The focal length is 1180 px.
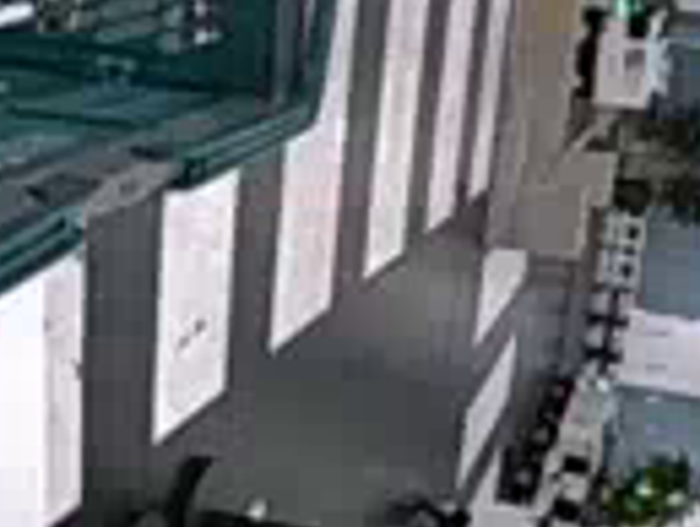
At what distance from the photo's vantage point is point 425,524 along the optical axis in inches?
235.20

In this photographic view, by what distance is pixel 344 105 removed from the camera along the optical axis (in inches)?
143.77

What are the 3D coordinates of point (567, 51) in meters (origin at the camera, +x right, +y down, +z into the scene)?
(1.451, -1.398, 7.802)

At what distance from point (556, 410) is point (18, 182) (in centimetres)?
1172.9

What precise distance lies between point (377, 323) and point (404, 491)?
1369 millimetres

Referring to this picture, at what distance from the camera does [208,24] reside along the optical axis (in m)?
0.480

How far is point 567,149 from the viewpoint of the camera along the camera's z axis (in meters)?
8.553

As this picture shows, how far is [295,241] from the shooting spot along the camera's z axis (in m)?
3.391

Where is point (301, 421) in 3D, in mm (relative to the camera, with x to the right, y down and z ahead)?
(-147, 502, 3738)

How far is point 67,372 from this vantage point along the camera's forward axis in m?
2.229

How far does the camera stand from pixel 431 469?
6316 millimetres

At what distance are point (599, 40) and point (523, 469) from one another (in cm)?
361.3

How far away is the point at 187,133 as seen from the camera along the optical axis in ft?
1.294

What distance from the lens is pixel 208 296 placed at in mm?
2833

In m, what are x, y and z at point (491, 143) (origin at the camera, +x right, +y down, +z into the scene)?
(0.771, -0.638, 6.354)

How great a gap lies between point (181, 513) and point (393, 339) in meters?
2.117
